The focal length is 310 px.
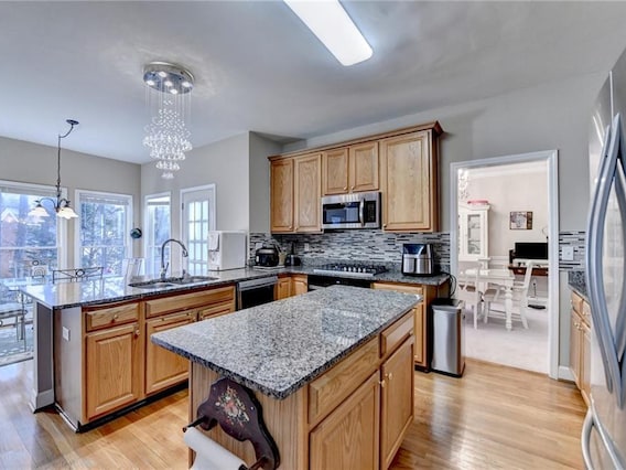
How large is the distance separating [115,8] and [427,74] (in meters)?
2.33

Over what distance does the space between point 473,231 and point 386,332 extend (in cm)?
653

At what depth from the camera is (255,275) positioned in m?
3.34

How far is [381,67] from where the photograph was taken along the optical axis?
8.40 feet

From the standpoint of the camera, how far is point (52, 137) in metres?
4.25

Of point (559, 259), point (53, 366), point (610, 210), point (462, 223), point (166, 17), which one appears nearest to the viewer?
point (610, 210)

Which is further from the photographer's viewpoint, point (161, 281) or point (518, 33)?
point (161, 281)

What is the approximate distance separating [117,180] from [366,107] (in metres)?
4.60

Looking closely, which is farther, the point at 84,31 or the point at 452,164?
the point at 452,164

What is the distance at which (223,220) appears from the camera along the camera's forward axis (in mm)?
4376

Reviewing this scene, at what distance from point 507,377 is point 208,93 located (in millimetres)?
3874

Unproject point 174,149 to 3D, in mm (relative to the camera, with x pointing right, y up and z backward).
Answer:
(-1325, 816, -2937)

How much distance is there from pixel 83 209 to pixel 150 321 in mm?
3876

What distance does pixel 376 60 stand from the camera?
244 centimetres

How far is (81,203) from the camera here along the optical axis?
5.02m

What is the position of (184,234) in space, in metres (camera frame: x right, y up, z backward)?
(-2.07, 0.01, -4.94)

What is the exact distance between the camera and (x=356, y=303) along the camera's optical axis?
182 centimetres

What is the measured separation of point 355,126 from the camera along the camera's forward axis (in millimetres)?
3948

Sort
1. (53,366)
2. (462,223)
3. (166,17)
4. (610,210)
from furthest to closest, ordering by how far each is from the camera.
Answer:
1. (462,223)
2. (53,366)
3. (166,17)
4. (610,210)

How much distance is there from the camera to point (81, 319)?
2016 mm

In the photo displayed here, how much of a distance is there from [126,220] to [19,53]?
3.75 m

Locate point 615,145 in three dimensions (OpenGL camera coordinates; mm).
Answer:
(892, 265, -926)
